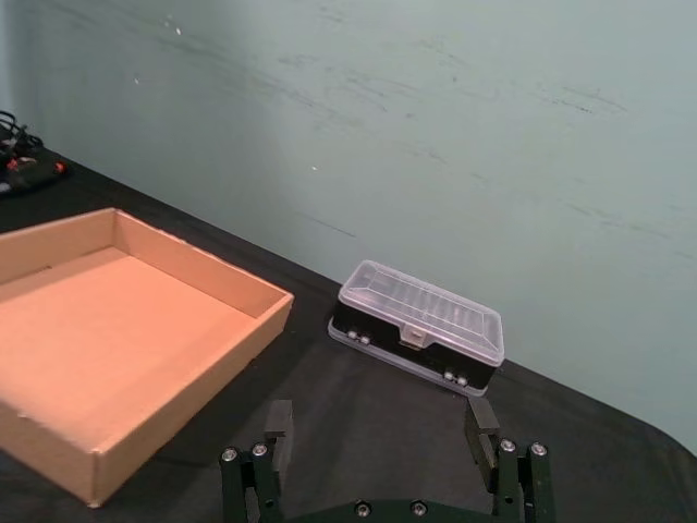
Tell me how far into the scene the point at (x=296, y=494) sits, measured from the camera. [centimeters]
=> 25.3 cm
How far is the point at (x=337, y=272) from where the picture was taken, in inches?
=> 31.8 in
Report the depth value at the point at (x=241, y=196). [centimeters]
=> 82.6 cm
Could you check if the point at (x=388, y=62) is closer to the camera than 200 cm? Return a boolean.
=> true
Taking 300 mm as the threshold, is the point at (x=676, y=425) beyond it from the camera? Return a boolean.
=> true
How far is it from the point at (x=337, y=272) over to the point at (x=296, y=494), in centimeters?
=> 56.8 cm
